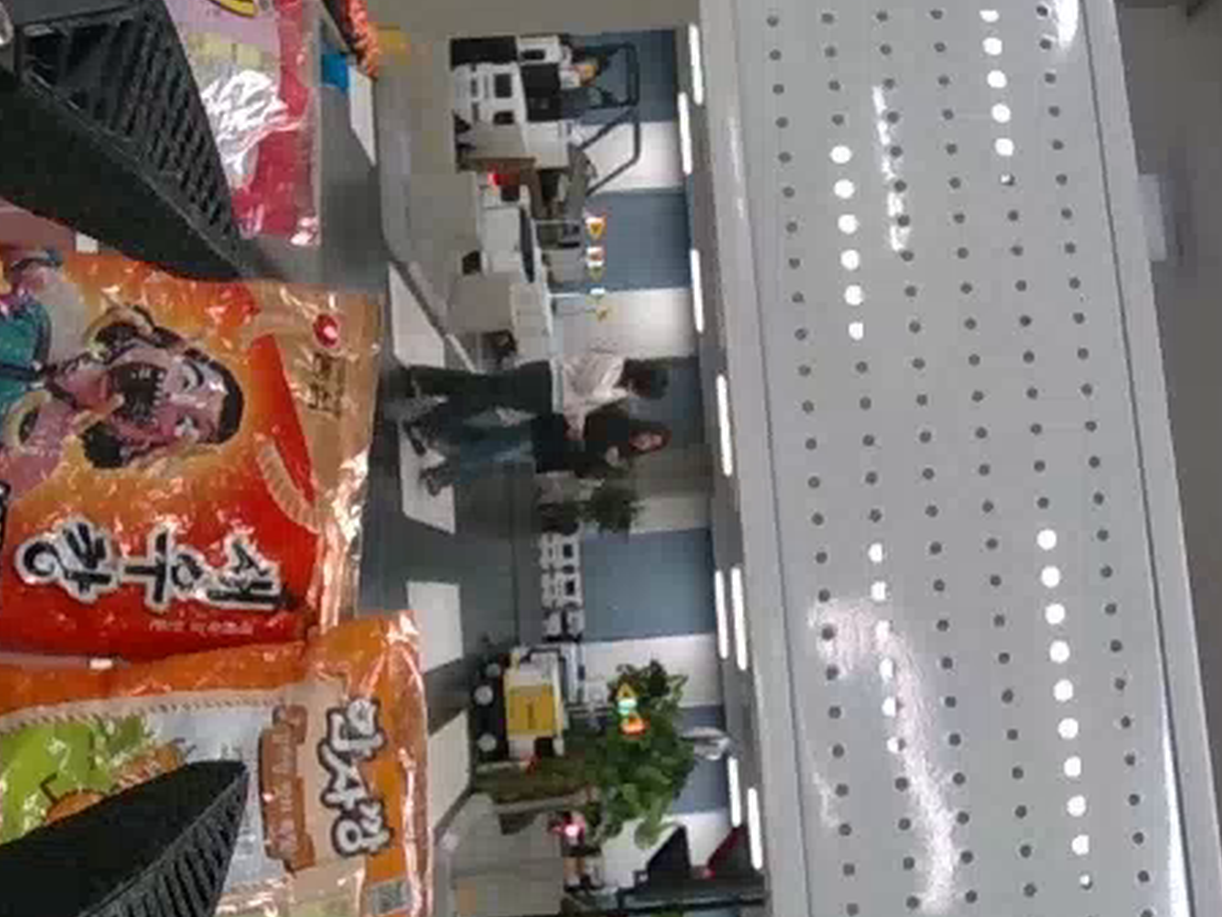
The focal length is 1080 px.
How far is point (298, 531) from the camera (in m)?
0.424
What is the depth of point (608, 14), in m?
2.328
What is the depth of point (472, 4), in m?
2.270
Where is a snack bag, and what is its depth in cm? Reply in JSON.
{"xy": [42, 453], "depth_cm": 37.6}
